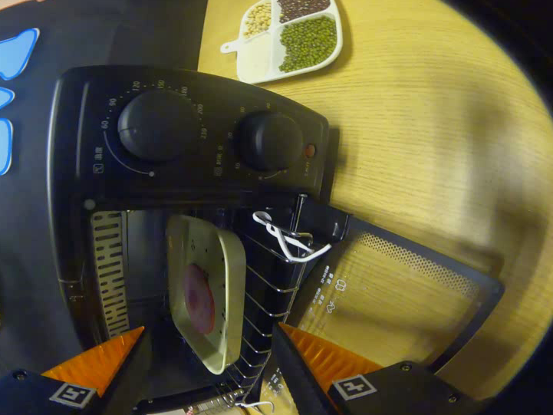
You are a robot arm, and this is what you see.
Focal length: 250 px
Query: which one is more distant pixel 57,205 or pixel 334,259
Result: Pixel 334,259.
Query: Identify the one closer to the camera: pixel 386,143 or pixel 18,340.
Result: Pixel 386,143.
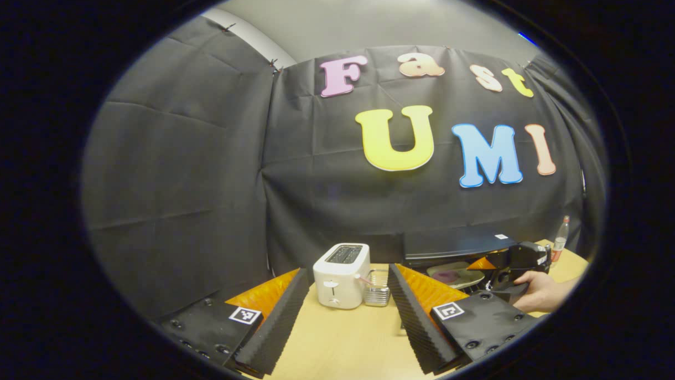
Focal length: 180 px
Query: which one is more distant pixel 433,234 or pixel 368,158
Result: Pixel 368,158.
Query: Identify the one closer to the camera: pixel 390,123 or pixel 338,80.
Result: Pixel 390,123.
